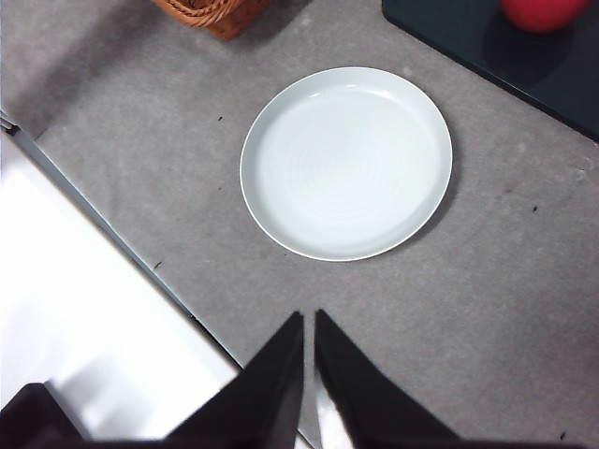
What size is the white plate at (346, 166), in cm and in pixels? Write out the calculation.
Actual span ≈ 18.4 cm
Edge pixels: (241, 164), (450, 164)
Span in the image = 450 − 241 = 209 px
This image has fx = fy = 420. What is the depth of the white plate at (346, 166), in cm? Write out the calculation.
Depth = focal length × actual span / span in the image = 420 × 18.4 / 209 = 37.0 cm
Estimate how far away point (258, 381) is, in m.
0.08
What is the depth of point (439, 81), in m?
0.39
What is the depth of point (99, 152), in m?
0.45
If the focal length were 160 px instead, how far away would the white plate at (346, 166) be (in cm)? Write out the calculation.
Depth = focal length × actual span / span in the image = 160 × 18.4 / 209 = 14.1 cm
